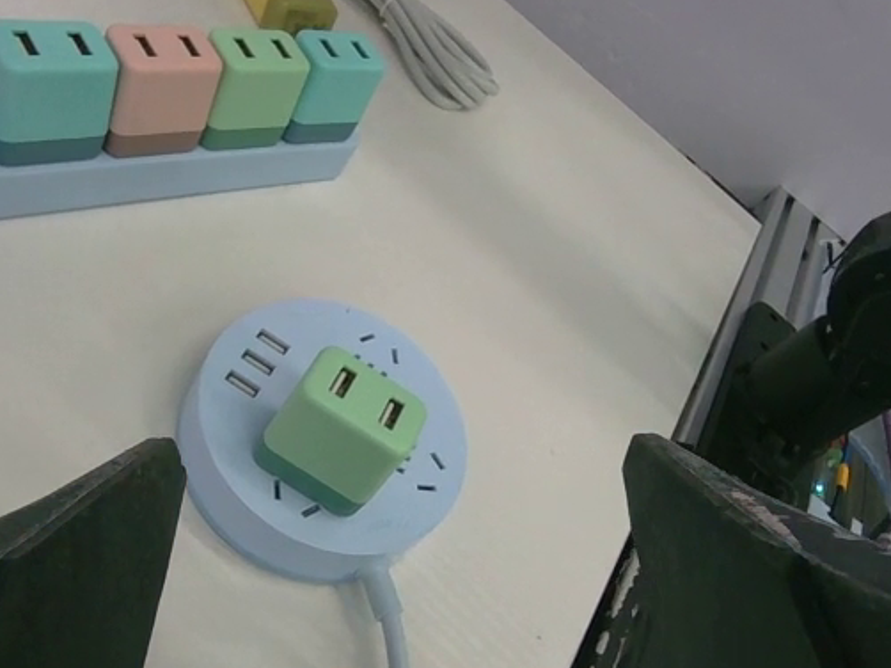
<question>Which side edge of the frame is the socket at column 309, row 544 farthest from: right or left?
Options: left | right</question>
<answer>right</answer>
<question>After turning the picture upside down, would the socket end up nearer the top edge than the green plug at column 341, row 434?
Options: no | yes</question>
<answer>yes</answer>
